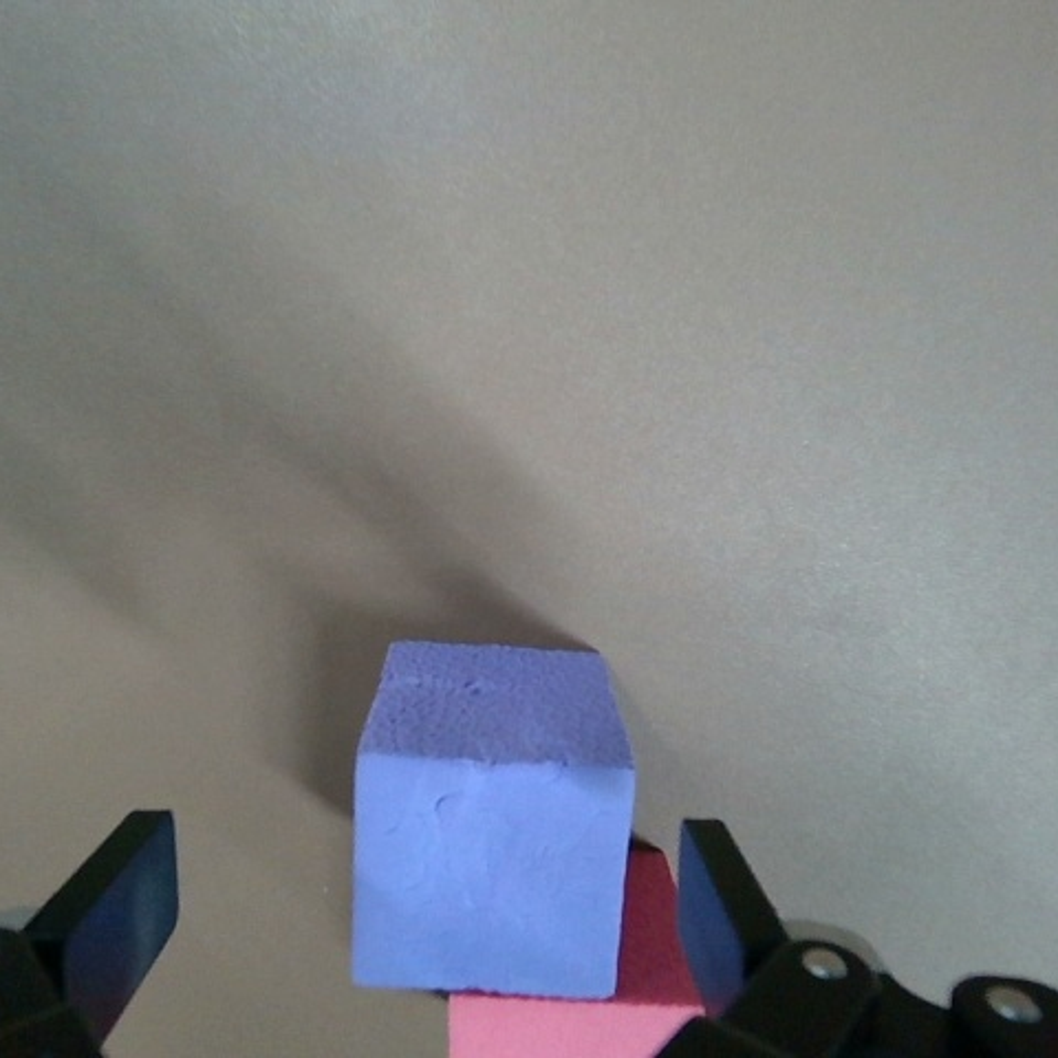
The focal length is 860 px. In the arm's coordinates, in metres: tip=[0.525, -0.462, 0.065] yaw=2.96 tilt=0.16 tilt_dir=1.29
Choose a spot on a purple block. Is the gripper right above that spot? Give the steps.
Purple block: at (488, 827)
Spot straight below the gripper: (434, 823)
Error right in the picture ≈ 0.011 m
Error up in the picture ≈ -0.001 m
Picture right, in the arm's axes = (cos(yaw), sin(yaw)) = (cos(2.96), sin(2.96)) = (-0.984, 0.181)
Picture up, in the arm's axes = (-sin(yaw), cos(yaw)) = (-0.181, -0.984)
Move = error right × picture right + error up × picture up = 0.011 × (-0.984, 0.181) + (-0.001) × (-0.181, -0.984) = (-0.011, 0.003) m
Goal = tip + move = (0.525, -0.462) + (-0.011, 0.003) = (0.514, -0.459) m
Length of the move = √((-0.011)² + 0.003²) = 0.011 m
Lined up (within 0.02 m)? 0.011 < 0.02, so yes
